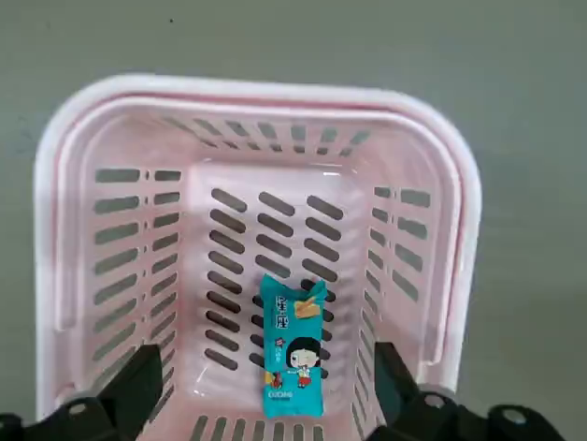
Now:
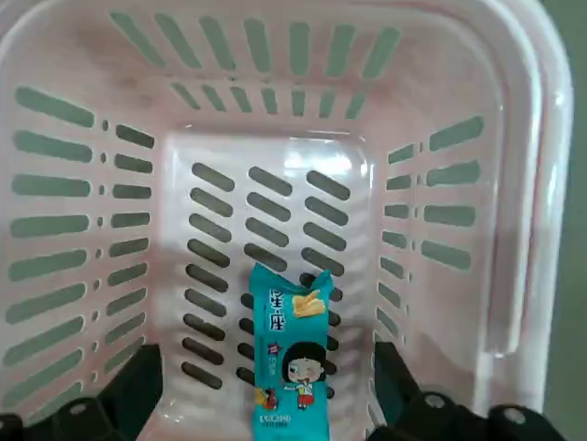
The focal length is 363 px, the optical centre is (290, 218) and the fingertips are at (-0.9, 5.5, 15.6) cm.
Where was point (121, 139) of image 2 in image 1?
[158, 181]
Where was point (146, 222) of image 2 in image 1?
[175, 240]
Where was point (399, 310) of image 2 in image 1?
[377, 316]
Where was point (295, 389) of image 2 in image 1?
[296, 373]
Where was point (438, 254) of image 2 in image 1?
[401, 284]
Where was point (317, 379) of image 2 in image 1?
[313, 365]
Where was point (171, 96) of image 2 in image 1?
[196, 143]
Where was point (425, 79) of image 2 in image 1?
[393, 155]
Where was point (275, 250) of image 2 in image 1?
[281, 260]
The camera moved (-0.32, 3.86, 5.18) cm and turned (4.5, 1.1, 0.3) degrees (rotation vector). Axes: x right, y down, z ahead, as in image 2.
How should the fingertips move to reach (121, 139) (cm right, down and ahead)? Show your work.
Same point in image 1: (158, 181)
Lens distortion: small
Corrected for the turn = (158, 181) rotated by (-4.5, -1.1, -0.3) degrees = (151, 210)
Disparity in y = 210 - 139 = 71 px
Pixels from centre = 210 - 218 = -8 px
Depth = (focal length * move down - pixels from centre * move ahead) / disparity = (363 * 3.86 - (-8) * 5.18) / 71 = (1401.18 - (-41.44)) / 71 = 1442.62 / 71 = 20.3 cm
Right of the camera: about -9.6 cm
Down from the camera: about -4.5 cm
Offset = (right, down, depth) - fingertips = (-9.6, -4.5, 20.3) - (-0.9, 5.5, 15.6) = (-8.7, -10.0, 4.7) cm
Is that point where the fingertips would close? no
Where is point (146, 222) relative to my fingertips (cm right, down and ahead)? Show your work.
Same point in image 1: (175, 240)
Lens distortion: small
Corrected for the turn = (175, 240) rotated by (-4.5, -1.1, -0.3) degrees = (167, 270)
Disparity in y = 270 - 222 = 48 px
Pixels from centre = 270 - 218 = 52 px
Depth = (focal length * move down - pixels from centre * move ahead) / disparity = (363 * 3.86 - 52 * 5.18) / 48 = (1401.18 - 269.36) / 48 = 1131.82 / 48 = 23.6 cm
Right of the camera = (x - centre x) * depth / focal length = (146 - 290) * 23.6 / 363 = -9.4 cm
Down from the camera = (y - centre y) * depth / focal length = (222 - 218) * 23.6 / 363 = 0.3 cm
Offset = (right, down, depth) - fingertips = (-9.4, 0.3, 23.6) - (-0.9, 5.5, 15.6) = (-8.5, -5.2, 8.0) cm
Is that point where the fingertips would close? no
